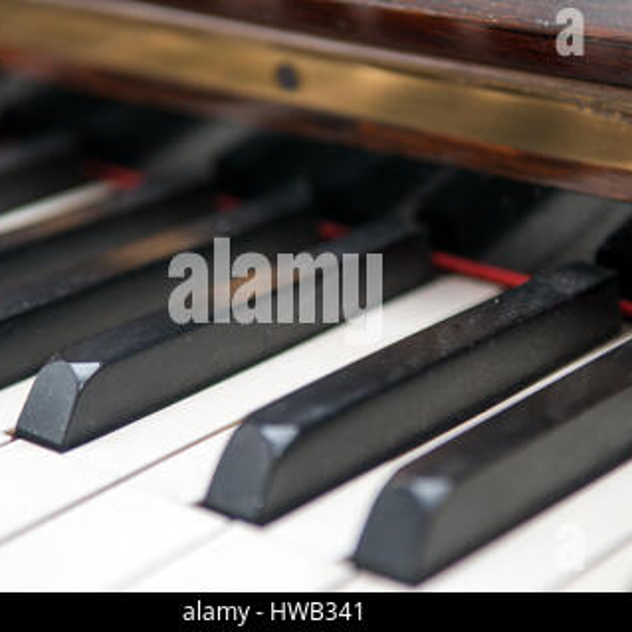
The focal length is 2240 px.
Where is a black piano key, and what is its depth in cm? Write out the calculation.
Location: (409, 391)
Edges: (207, 498), (615, 284)
Size in the image = sqrt((615 - 207)^2 + (498 - 284)^2) = 461 px
True size ≈ 7.4 cm
Distance = focal length * true size / size in the image = 2240 * 7.4 / 461 = 36.0 cm
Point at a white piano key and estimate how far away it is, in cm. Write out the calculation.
Location: (272, 379)
Edges: (70, 458), (490, 284)
Size in the image = sqrt((490 - 70)^2 + (458 - 284)^2) = 455 px
True size ≈ 7.9 cm
Distance = focal length * true size / size in the image = 2240 * 7.9 / 455 = 38.9 cm
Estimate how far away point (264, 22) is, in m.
0.429
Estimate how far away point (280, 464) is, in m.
0.343
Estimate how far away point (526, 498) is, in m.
0.340
